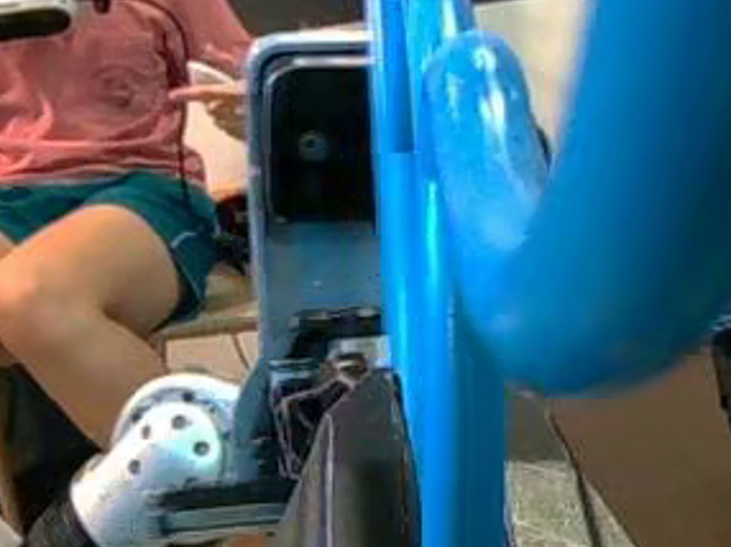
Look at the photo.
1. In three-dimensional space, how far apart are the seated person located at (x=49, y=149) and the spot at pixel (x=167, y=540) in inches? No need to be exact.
39 in.
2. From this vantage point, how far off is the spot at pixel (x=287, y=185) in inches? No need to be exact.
11 in.
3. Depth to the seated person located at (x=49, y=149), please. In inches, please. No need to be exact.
47 in.
